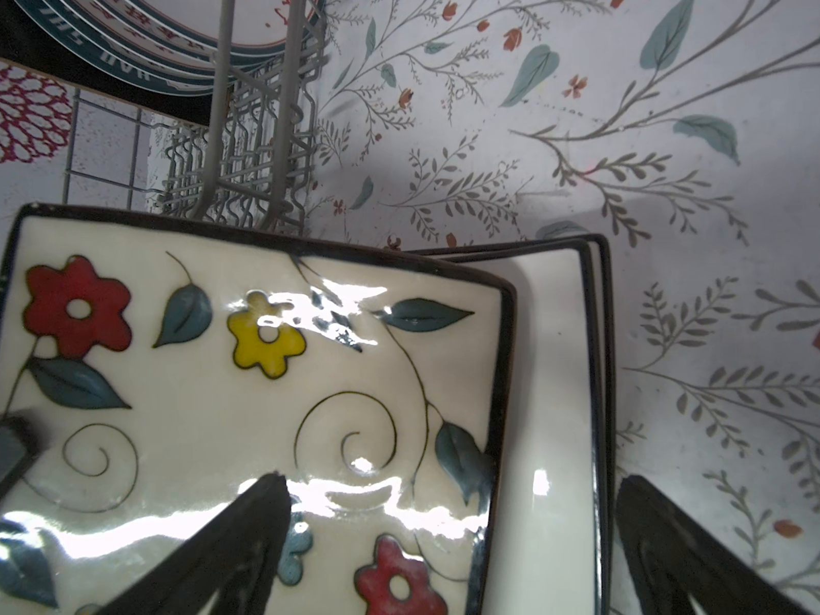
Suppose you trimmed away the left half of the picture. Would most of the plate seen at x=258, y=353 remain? no
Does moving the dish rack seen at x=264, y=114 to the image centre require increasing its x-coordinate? yes
